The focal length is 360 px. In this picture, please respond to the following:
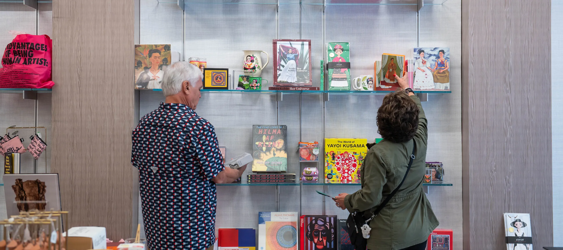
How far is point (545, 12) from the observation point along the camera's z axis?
103 inches

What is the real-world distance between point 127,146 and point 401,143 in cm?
183

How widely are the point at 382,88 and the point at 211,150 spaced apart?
4.88 feet

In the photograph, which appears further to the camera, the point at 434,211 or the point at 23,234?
the point at 434,211

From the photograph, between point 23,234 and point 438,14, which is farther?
point 438,14

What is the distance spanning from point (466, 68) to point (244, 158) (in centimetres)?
177

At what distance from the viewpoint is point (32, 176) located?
1560mm

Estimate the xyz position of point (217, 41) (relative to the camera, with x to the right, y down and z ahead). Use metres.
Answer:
(-0.50, -0.66, 2.82)

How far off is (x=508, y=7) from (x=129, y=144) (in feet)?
9.55

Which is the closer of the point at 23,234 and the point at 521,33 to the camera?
the point at 23,234

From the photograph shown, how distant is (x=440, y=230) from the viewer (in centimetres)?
276

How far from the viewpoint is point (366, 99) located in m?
2.83

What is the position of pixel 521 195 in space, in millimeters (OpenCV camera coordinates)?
(1738, 510, 2594)

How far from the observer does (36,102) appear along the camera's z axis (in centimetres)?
278

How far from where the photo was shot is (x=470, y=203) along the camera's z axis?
2.58 metres

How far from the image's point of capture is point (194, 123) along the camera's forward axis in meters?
1.71

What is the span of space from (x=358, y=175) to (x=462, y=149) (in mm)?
831

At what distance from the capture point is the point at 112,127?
253 centimetres

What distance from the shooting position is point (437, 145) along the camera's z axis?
9.18 ft

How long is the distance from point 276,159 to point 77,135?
4.68ft

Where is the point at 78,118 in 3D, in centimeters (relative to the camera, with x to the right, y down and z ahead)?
(-143, -5, 253)
